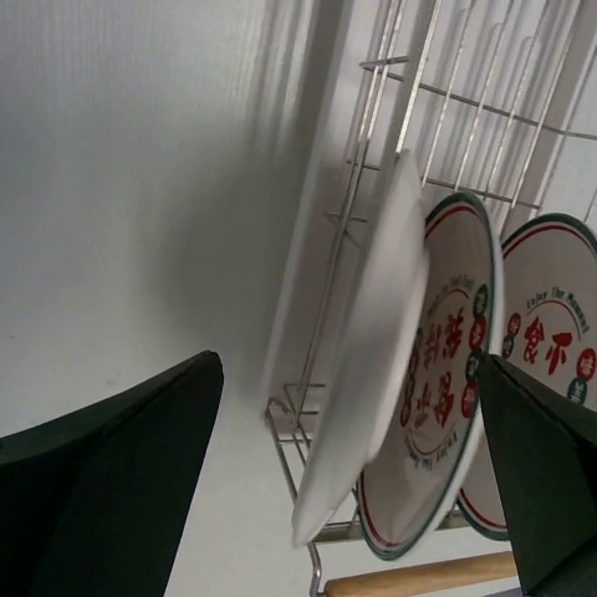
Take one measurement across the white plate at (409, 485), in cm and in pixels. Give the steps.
Actual span: about 16.7 cm
Opposite edges: (393, 558), (484, 208)
Span in pixels = sqrt((484 - 393)^2 + (558 - 208)^2) = 362 px
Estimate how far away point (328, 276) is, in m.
0.363
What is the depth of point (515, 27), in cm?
34.1
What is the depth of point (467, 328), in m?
0.244
